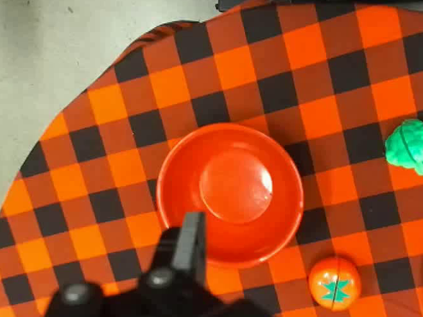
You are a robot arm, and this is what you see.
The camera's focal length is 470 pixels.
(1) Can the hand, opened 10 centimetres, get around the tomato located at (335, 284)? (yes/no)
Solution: Yes
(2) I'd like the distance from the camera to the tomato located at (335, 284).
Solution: 52.7 centimetres
